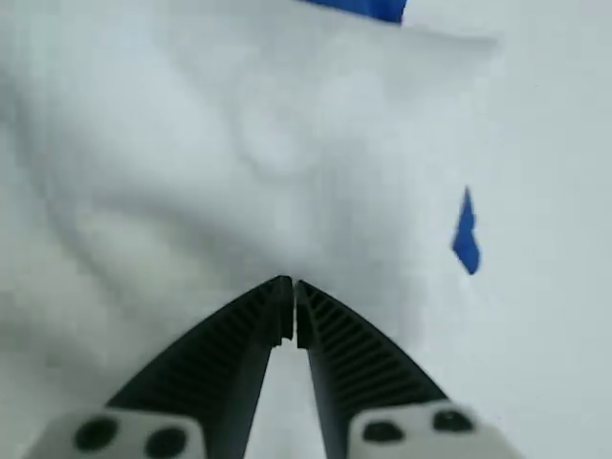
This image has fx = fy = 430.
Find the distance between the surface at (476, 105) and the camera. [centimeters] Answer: 18.8 cm
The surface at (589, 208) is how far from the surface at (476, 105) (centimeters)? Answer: 8.4 cm
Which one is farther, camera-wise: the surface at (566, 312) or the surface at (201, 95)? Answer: the surface at (566, 312)
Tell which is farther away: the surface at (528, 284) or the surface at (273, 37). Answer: the surface at (528, 284)
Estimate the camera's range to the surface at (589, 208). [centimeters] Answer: 21.4 cm
